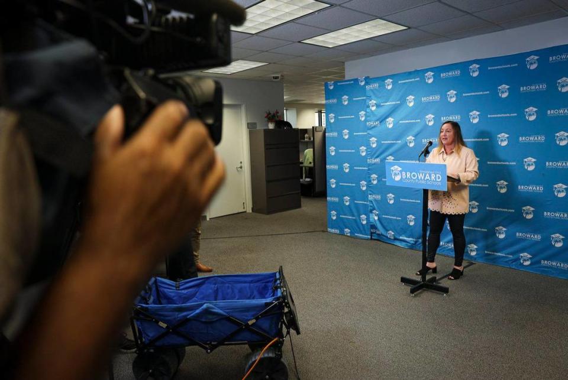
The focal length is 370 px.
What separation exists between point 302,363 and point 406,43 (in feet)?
13.8

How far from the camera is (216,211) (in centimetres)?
723

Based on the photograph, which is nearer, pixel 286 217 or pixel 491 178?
pixel 491 178

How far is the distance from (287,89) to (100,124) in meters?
9.52

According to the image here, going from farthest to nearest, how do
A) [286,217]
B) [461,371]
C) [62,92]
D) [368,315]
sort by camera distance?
[286,217] > [368,315] > [461,371] > [62,92]

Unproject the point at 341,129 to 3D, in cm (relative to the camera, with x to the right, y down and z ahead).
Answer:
(85, -90, 548)

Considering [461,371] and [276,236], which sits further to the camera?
[276,236]

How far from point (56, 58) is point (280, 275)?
85.2 inches

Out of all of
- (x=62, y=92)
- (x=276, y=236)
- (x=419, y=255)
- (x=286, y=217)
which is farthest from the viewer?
(x=286, y=217)

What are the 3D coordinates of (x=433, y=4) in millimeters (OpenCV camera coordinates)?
(1412, -1756, 3523)

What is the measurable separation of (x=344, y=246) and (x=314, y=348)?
252cm

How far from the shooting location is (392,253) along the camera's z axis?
4707mm

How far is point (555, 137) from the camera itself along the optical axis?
12.1ft

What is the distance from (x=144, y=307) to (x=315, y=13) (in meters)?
3.14

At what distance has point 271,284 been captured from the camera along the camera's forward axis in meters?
2.45

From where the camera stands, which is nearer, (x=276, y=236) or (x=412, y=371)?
(x=412, y=371)

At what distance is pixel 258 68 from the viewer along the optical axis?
645 cm

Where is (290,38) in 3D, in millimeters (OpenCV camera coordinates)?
(83, -1866, 4574)

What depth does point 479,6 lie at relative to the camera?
11.7 feet

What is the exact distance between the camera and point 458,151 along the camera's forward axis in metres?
3.73

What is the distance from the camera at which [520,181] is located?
393cm

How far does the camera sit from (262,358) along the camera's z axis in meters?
2.05

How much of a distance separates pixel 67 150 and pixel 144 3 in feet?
0.94
